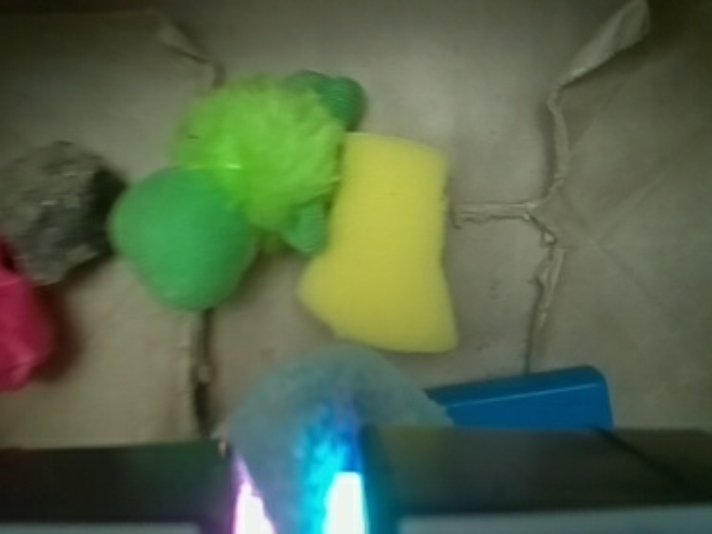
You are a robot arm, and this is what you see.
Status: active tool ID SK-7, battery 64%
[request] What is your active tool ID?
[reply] SK-7
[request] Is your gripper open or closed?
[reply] Open, with a gap between the fingers
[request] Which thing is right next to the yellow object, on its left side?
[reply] The fuzzy green thing
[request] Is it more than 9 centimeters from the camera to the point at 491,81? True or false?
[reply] True
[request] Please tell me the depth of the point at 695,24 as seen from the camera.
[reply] Roughly 17.6 centimeters
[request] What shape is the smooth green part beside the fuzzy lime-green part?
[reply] Round, like a ball
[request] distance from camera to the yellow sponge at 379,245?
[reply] Roughly 16.2 centimeters
